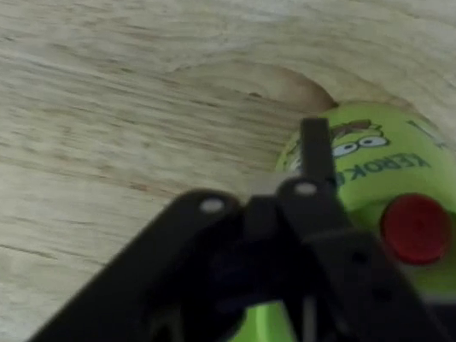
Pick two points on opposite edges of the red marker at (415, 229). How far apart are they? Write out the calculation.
True size ≈ 1.8 cm
Edges: (415, 193), (415, 265)
Apparent size = 265 - 193 = 72 px
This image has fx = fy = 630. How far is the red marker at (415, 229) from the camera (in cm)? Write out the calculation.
Distance = focal length · true size / apparent size = 630 · 1.8 / 72 = 15.8 cm
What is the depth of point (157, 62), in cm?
26.8
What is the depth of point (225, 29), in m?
0.26
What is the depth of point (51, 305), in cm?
30.1
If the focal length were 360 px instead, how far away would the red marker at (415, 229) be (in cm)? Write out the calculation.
Distance = focal length · true size / apparent size = 360 · 1.8 / 72 = 9.0 cm
